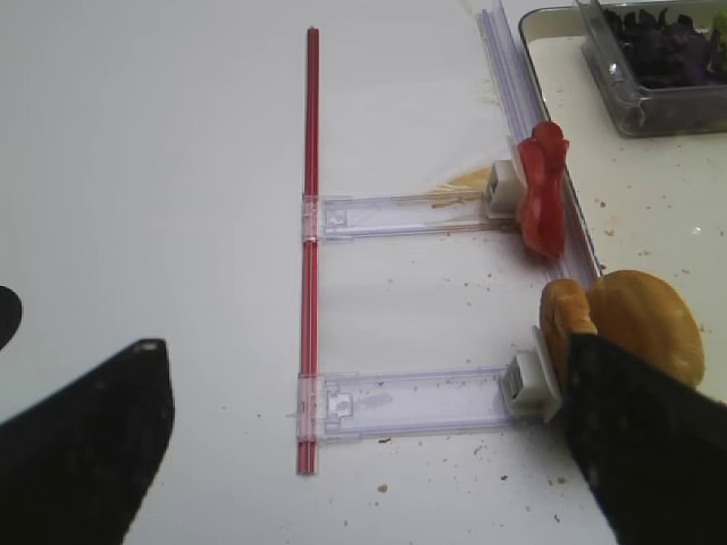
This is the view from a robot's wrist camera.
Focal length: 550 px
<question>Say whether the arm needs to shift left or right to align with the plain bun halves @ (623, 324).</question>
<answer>right</answer>
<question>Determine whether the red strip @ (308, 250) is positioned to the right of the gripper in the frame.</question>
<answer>no</answer>
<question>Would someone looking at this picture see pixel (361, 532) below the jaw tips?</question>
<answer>yes</answer>
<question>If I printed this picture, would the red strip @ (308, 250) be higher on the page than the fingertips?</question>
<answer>yes</answer>
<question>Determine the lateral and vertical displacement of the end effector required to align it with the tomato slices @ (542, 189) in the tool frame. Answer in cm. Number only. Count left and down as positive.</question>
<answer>[-11.3, 2.4]</answer>
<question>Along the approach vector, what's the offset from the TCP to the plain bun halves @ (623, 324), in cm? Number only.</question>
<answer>14.0</answer>
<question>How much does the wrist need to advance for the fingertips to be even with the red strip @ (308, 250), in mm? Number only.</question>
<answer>263</answer>
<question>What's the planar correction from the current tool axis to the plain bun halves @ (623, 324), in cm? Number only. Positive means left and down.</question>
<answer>[-12.8, 6.7]</answer>
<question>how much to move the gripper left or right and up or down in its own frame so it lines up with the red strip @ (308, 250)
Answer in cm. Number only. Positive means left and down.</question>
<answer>[3.8, 7.6]</answer>
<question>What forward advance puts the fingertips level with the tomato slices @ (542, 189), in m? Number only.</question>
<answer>0.235</answer>
